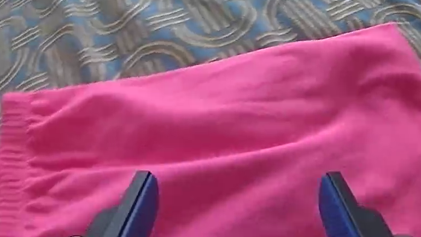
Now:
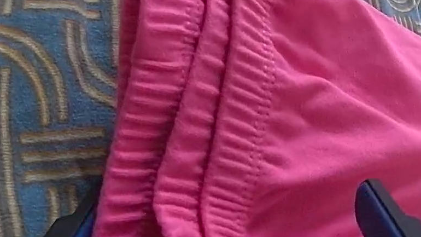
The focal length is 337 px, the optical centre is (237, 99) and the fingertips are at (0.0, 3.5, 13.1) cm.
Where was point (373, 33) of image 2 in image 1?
[127, 108]
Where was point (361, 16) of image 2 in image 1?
[111, 102]
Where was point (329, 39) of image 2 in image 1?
[83, 137]
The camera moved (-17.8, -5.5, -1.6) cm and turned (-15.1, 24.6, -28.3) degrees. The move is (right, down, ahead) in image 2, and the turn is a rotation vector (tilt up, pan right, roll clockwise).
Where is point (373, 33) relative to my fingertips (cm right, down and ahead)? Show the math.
In image 1: (127, 108)
Lens distortion: large, but it mostly cancels out here
With the camera's turn undone = (127, 108) rotated by (15.1, -24.6, 28.3) degrees = (-41, -109)
Disparity in x = -41 - 373 = -414 px
Pixels from centre = -41 - 237 = -278 px
Depth = (focal length · move right - pixels from centre · move ahead) / disparity = (337 · (-17.8) - (-278) · (-1.6)) / (-414) = (-5998.6 - 444.8) / (-414) = -6443.4 / (-414) = 15.6 cm
Right of the camera ≈ 6.8 cm
Down from the camera ≈ -3.3 cm
Offset = (right, down, depth) - fingertips = (6.8, -3.3, 15.6) - (0.0, 3.5, 13.1) = (6.8, -6.8, 2.5) cm
Between the fingers? no
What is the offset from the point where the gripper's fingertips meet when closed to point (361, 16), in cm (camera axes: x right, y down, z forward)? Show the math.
In image 1: (111, 102)
Lens distortion: large, but it mostly cancels out here
With the camera's turn undone = (111, 102) rotated by (15.1, -24.6, 28.3) degrees = (-64, -132)
Disparity in x = -64 - 361 = -425 px
Pixels from centre = -64 - 237 = -301 px
Depth = (focal length · move right - pixels from centre · move ahead) / disparity = (337 · (-17.8) - (-301) · (-1.6)) / (-425) = (-5998.6 - 481.6) / (-425) = -6480.2 / (-425) = 15.2 cm
Right of the camera ≈ 6.0 cm
Down from the camera ≈ -4.0 cm
Offset = (right, down, depth) - fingertips = (6.0, -4.0, 15.2) - (0.0, 3.5, 13.1) = (6.0, -7.5, 2.1) cm
Between the fingers? no
